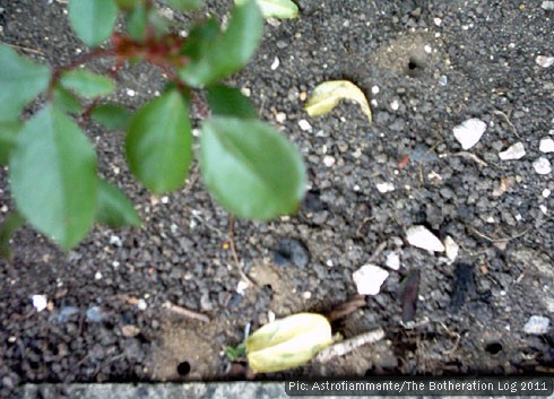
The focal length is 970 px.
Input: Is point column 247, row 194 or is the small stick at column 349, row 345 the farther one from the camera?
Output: the small stick at column 349, row 345
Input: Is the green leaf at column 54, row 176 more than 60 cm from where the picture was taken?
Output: nope
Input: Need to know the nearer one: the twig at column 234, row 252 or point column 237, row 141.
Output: point column 237, row 141
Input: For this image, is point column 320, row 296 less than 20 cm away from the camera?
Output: nope
